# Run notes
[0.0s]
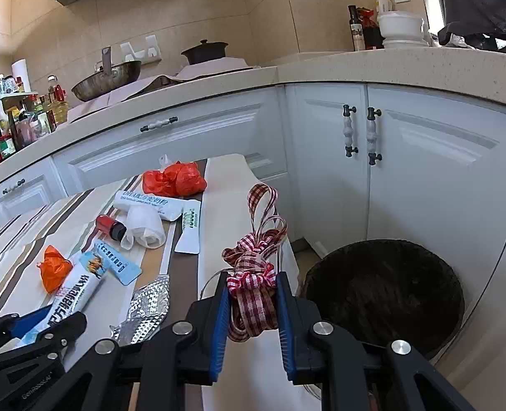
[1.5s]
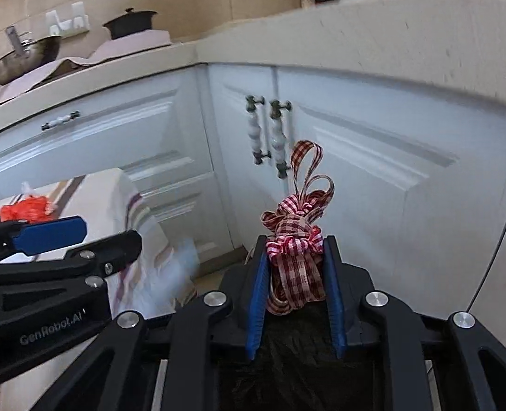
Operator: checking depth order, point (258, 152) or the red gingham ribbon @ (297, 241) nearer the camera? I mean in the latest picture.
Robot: It looks like the red gingham ribbon @ (297, 241) is nearer.
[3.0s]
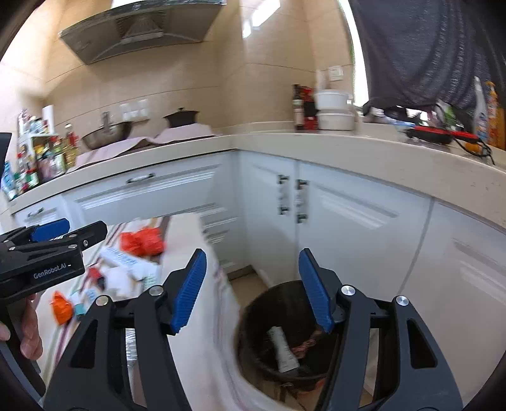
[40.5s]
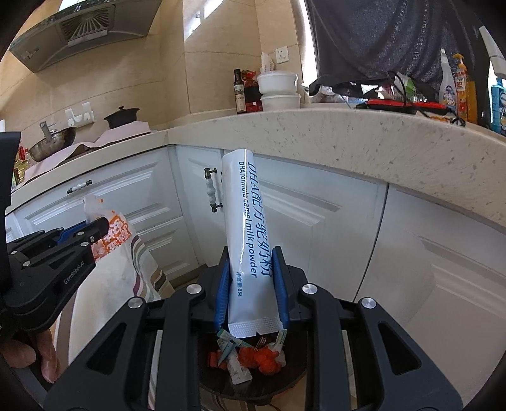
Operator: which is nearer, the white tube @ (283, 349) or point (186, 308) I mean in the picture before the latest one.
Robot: Point (186, 308) is closest.
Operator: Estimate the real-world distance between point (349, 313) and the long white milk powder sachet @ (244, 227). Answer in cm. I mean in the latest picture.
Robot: About 7.2 centimetres, straight-line.
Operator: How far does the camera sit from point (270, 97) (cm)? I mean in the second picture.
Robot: Around 40.7 centimetres.
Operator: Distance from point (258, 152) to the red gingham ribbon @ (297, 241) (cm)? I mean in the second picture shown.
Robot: Around 36.8 centimetres, point to point.
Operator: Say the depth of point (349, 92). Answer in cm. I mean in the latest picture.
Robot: 59.0 centimetres.
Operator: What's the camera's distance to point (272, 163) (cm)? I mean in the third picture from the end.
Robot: Approximately 49.2 centimetres.
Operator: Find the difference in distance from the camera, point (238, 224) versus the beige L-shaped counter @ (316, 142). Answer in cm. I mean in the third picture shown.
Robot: I'd say 58.2 centimetres.
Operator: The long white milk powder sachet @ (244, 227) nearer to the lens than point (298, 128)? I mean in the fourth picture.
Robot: Yep
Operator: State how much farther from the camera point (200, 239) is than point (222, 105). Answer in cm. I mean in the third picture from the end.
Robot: Close to 28.2 centimetres.
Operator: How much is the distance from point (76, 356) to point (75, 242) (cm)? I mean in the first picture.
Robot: Estimated: 21.4 centimetres.
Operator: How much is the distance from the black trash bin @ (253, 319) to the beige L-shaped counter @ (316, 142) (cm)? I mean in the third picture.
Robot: That's roughly 41.2 centimetres.
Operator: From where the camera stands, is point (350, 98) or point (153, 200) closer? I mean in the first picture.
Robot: It looks like point (153, 200) is nearer.
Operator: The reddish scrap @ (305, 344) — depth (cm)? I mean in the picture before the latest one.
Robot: That's 36.8 centimetres.
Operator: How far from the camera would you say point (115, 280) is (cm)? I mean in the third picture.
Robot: I'd estimate 21.2 centimetres.
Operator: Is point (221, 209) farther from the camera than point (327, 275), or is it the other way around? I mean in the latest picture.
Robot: Point (221, 209) lies farther out.
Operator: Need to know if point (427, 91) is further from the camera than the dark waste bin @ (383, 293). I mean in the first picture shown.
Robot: Nope
